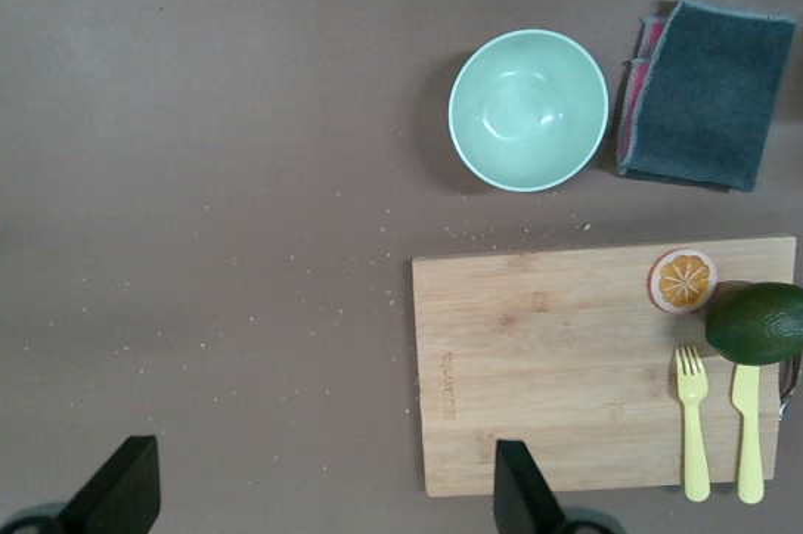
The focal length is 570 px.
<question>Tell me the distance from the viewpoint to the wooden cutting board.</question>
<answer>Looks like 20.0 inches.</answer>
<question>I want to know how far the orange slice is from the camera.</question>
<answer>Estimated at 19.3 inches.</answer>
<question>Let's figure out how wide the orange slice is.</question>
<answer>Roughly 2.3 inches.</answer>
